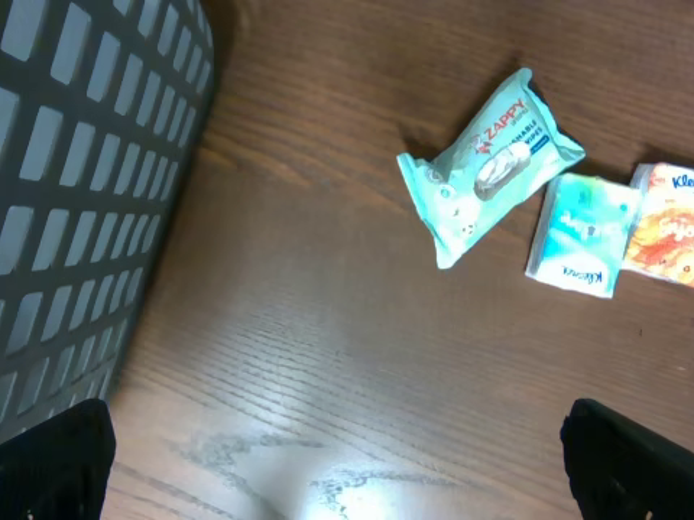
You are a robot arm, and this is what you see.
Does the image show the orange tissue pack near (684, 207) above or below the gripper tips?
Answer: Above
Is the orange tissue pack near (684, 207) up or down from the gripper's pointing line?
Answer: down
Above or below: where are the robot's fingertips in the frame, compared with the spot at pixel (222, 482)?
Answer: Above
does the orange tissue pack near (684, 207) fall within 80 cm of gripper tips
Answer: Yes
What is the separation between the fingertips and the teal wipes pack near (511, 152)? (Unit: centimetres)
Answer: 25.2
